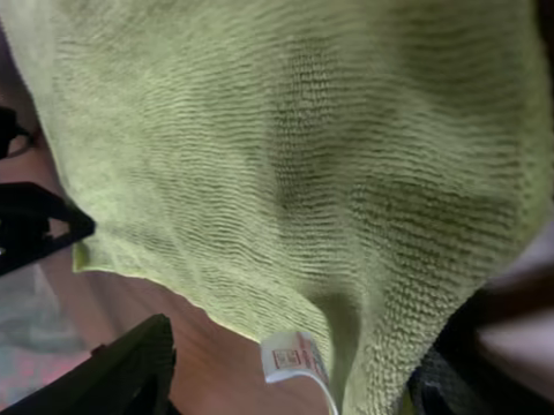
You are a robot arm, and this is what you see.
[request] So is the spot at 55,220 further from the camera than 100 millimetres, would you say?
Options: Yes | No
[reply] Yes
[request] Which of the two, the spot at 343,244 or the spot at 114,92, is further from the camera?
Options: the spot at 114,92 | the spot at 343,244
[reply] the spot at 114,92
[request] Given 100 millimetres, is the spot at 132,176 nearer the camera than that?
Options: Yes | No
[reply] No
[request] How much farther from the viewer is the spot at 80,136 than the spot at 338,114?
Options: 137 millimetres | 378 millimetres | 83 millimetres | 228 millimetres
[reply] 137 millimetres
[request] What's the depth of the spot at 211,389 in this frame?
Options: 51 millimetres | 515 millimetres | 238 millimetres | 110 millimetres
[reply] 238 millimetres
